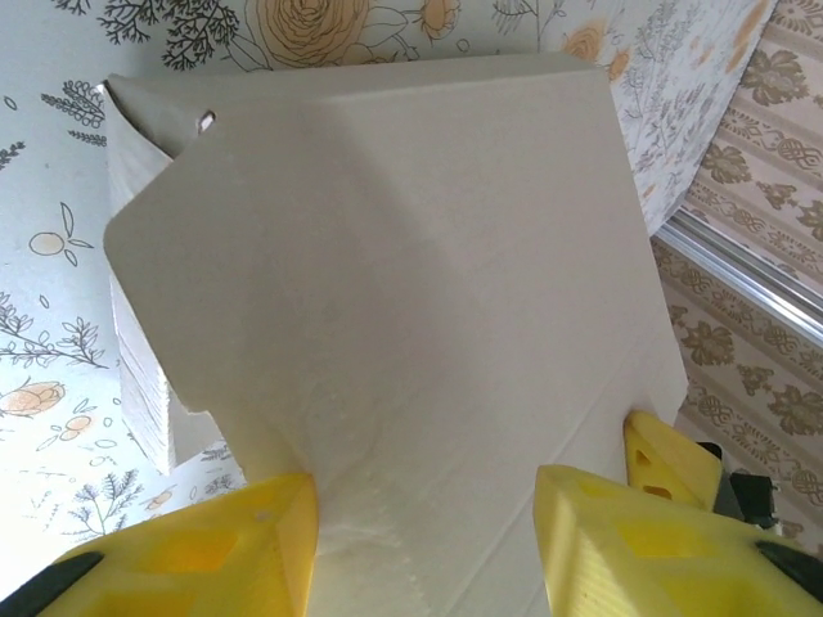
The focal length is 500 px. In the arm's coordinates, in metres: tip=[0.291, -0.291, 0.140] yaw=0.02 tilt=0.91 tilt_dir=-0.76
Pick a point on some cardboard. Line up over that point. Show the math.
Cardboard: pixel (390, 269)
Where the gripper would land: (405, 470)
Error right in the image ~ 0.021 m (measured parallel to the ground, though from here the point appears left of the landing spot)
Error up in the image ~ 0.017 m
Image right, in the arm's axes = (cos(yaw), sin(yaw)) = (cos(0.02), sin(0.02)) = (1.000, 0.020)
Image up, in the arm's axes = (-sin(yaw), cos(yaw)) = (-0.020, 1.000)
Move = error right * image right + error up * image up = 0.021 * (1.000, 0.020) + 0.017 * (-0.020, 1.000) = (0.021, 0.017) m
New position = tip + move = (0.291, -0.291) + (0.021, 0.017) = (0.312, -0.274) m
Length of the move = sqrt(0.021**2 + 0.017**2) = 0.027 m
Already lined up (within 0.02 m)? 0.027 >= 0.02, so no
